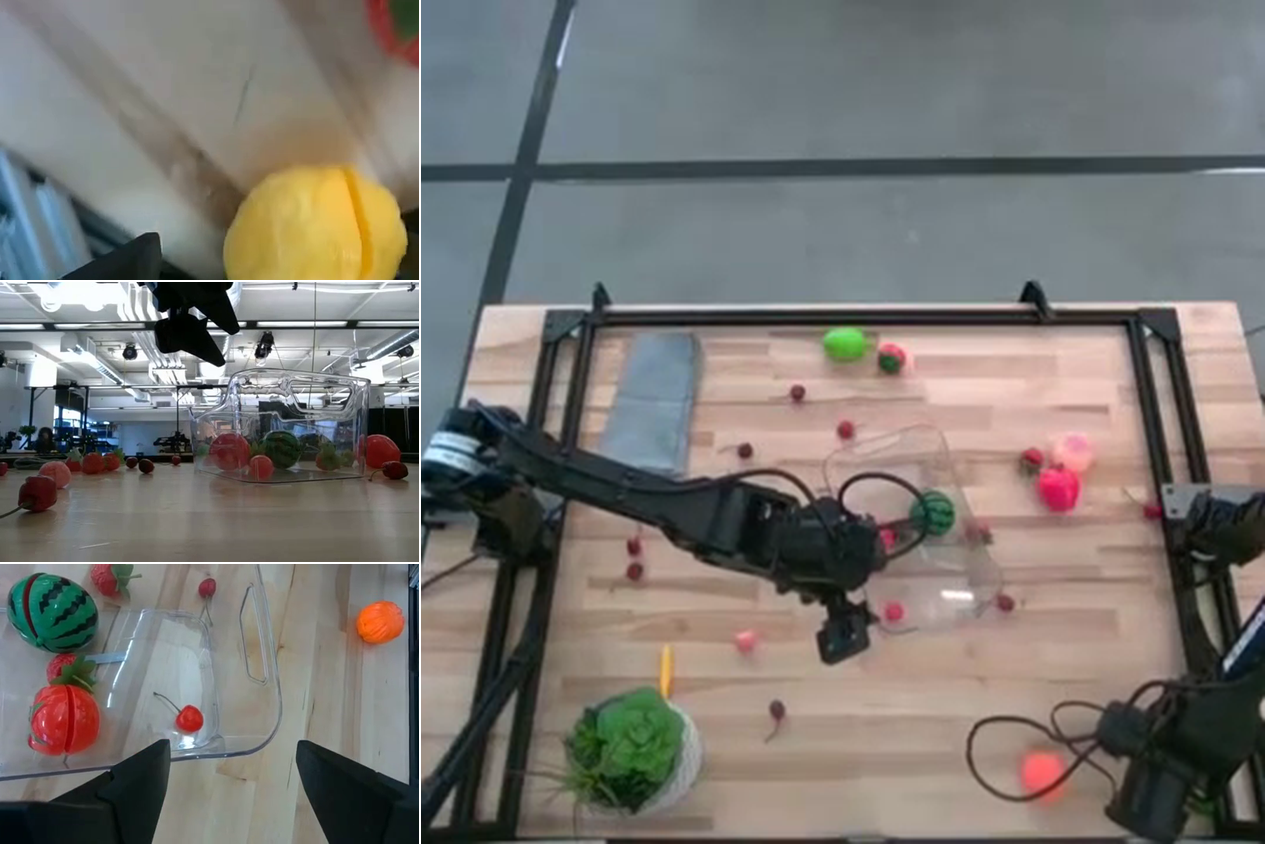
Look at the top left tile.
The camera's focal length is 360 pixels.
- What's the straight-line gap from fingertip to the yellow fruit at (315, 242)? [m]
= 0.013
